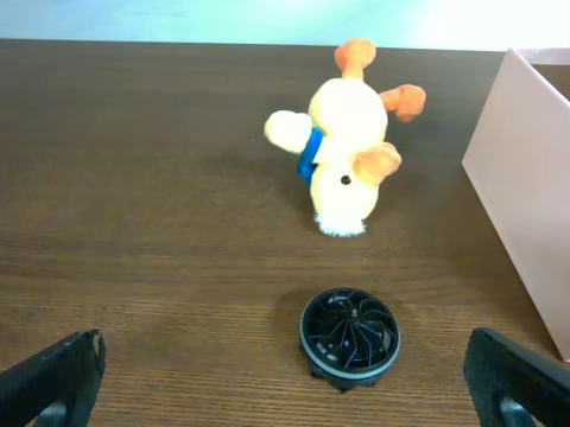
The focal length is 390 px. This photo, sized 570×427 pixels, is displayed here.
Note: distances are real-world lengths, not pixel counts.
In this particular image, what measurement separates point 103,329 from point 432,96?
402 millimetres

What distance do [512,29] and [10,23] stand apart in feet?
2.32

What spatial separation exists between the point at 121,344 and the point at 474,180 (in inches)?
11.41

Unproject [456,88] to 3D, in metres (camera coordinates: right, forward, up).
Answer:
(0.203, 0.454, 0.148)

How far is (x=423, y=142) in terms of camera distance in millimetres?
368

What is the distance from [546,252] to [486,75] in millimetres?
336

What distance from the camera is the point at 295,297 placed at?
240mm

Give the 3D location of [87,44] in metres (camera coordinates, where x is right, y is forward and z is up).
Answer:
(-0.278, 0.540, 0.238)

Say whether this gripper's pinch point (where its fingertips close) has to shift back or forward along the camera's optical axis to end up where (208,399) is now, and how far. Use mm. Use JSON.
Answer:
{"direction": "forward", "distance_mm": 100}

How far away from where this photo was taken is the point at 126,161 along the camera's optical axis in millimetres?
341

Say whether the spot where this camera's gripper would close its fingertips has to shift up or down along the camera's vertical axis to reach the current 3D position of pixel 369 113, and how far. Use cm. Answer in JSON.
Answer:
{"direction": "up", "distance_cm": 11.0}

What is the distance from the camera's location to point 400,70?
48.9cm

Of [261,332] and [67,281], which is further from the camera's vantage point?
[67,281]

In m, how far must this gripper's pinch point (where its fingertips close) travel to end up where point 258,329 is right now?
0.13

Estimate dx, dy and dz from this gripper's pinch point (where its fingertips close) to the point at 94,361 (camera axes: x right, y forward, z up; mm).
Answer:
(-46, -2, -2)

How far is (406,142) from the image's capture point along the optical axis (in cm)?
36.8

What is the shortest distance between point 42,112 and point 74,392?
1.343ft

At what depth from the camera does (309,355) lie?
0.19 m

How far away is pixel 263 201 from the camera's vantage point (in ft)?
1.00

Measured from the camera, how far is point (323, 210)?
0.27 metres

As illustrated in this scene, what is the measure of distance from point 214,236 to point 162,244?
3.6 cm

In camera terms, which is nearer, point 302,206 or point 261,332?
point 261,332

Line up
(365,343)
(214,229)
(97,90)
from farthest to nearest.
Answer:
(97,90)
(214,229)
(365,343)

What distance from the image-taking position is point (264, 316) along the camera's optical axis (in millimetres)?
230

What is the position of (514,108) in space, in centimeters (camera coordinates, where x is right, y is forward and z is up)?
(15.9, 26.3, 7.3)

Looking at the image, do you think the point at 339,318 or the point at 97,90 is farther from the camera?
the point at 97,90

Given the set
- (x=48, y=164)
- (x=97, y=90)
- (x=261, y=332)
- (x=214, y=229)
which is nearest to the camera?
(x=261, y=332)
